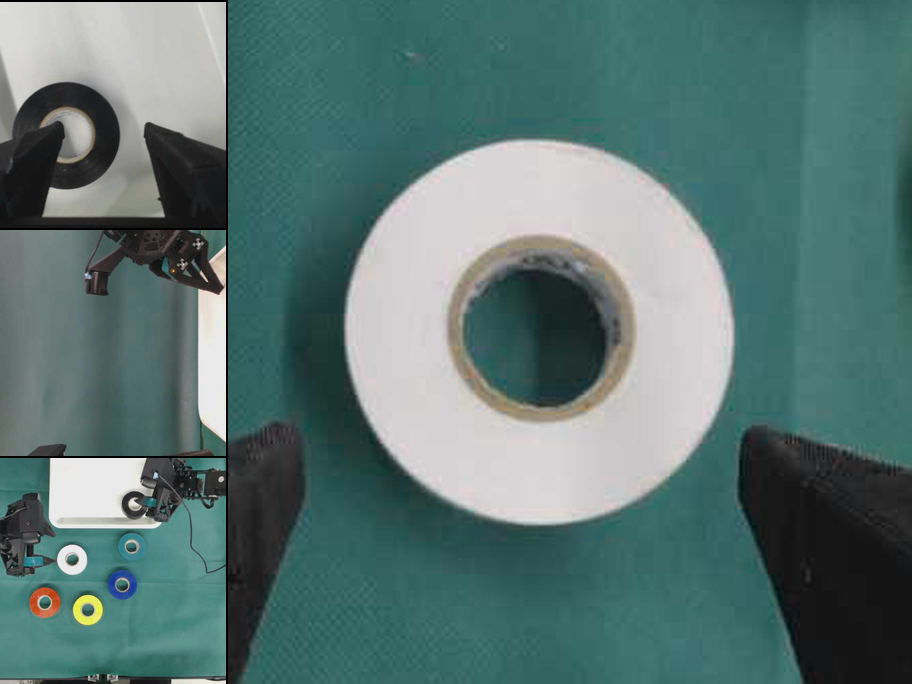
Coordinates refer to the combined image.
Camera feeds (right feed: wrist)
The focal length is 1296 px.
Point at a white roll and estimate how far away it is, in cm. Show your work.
Pixel: (680, 359)
Edges: (345, 332), (733, 332)
Size in pixels = 733 − 345 = 388 px
Actual size ≈ 7.6 cm
Depth = focal length × actual size ÷ size in pixels = 1296 × 7.6 ÷ 388 = 25.4 cm
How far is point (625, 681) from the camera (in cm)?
26.4
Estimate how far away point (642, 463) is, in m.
0.252
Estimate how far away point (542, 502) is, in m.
0.249
